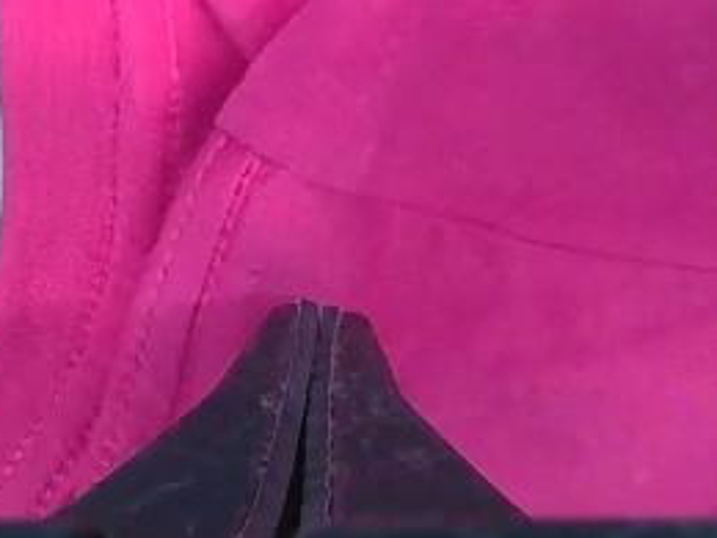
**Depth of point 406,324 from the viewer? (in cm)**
17.7 cm

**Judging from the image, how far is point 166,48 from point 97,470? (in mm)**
68 mm

